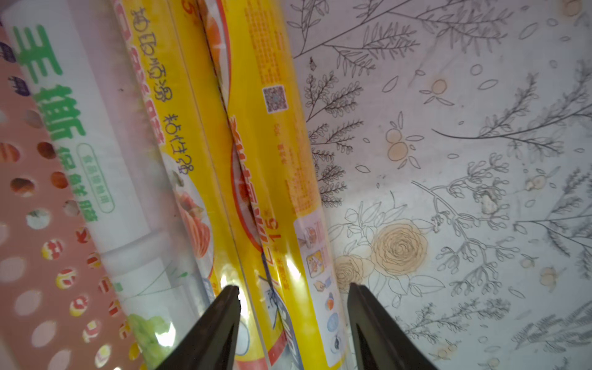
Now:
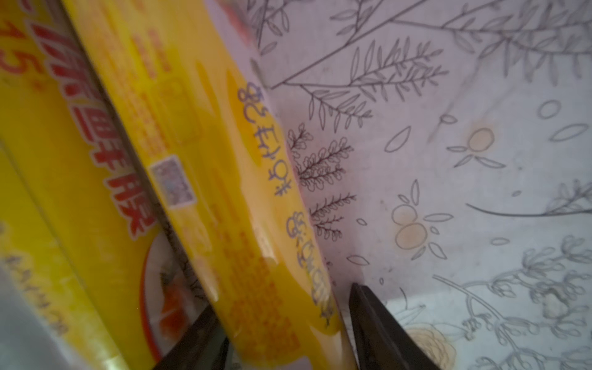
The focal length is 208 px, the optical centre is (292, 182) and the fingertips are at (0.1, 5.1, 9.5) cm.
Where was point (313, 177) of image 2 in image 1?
[336, 107]
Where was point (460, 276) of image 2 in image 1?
[429, 182]
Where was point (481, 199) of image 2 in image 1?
[440, 126]
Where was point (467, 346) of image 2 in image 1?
[435, 238]
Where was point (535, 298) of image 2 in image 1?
[476, 198]
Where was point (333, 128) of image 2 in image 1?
[351, 75]
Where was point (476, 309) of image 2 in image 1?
[440, 207]
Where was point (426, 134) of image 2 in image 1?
[407, 81]
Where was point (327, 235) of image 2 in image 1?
[343, 150]
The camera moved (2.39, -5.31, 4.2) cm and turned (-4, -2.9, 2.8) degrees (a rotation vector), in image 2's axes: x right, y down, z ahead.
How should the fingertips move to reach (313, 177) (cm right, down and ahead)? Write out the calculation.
Match in image 1: (336, 107)
Lens distortion: small, but non-square pixels can throw off triangulation
Depth by eye ≈ 8.6 cm
Right of the camera = (x − centre x) × depth / focal length = (313 − 292) × 8.6 / 208 = 0.9 cm
Down from the camera = (y − centre y) × depth / focal length = (177 − 182) × 8.6 / 208 = -0.2 cm
From the fingertips = (right, down, depth) − fingertips = (0.9, -0.2, 8.6) − (0.1, 5.1, 9.5) = (0.8, -5.3, -0.9) cm
Would closing now pinch that exact spot? no
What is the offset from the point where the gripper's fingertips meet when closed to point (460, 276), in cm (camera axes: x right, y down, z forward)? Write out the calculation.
Match in image 1: (429, 182)
Lens distortion: small
Corrected for the turn = (429, 182) rotated by (4, 2.9, -2.8) degrees = (445, 160)
Parallax in y = 160 − 276 = -116 px
Pixels from centre = 160 − 182 = -22 px
Depth = (focal length × move down − pixels from centre × move ahead) / parallax = (208 × (-5.31) − (-22) × 4.2) / (-116) = (-1104.48 − (-92.4)) / (-116) = -1012.08 / (-116) = 8.7 cm
Right of the camera ≈ 7.1 cm
Down from the camera ≈ 3.7 cm
From the fingertips = (right, down, depth) − fingertips = (7.1, 3.7, 8.7) − (0.1, 5.1, 9.5) = (7.0, -1.4, -0.8) cm
Would closing now pinch that exact spot? no
